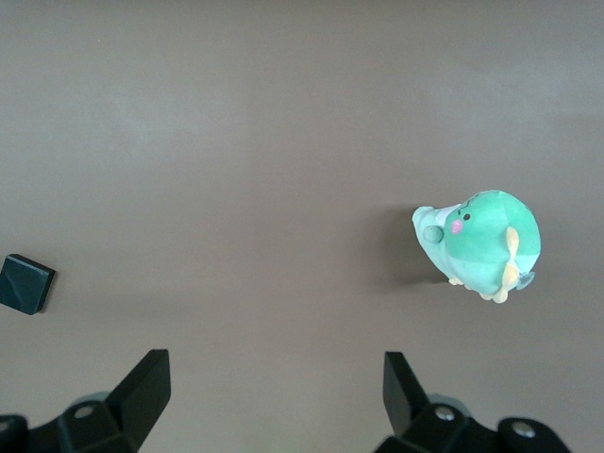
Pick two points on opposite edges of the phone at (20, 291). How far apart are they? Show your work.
Real size ≈ 8.6 cm
Edges: (14, 308), (32, 261)
Apparent size = sqrt((32 - 14)^2 + (308 - 261)^2) = 50 px
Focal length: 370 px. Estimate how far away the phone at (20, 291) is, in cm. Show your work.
Depth = focal length * real size / apparent size = 370 * 8.6 / 50 = 63.6 cm
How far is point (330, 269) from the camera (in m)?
0.598
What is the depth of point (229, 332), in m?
0.619
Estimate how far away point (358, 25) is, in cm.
53.1
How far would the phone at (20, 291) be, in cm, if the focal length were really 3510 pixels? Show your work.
Depth = focal length * real size / apparent size = 3510 * 8.6 / 50 = 603.7 cm
